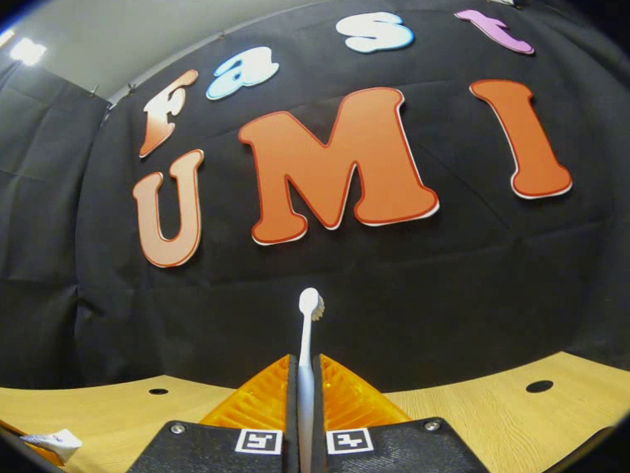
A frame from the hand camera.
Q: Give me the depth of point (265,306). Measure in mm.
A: 543 mm
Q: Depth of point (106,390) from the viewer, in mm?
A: 413 mm
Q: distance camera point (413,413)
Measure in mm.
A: 340 mm
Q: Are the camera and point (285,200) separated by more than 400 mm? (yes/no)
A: yes
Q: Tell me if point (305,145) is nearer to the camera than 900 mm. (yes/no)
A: yes
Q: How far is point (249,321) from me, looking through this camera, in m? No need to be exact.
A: 0.55 m
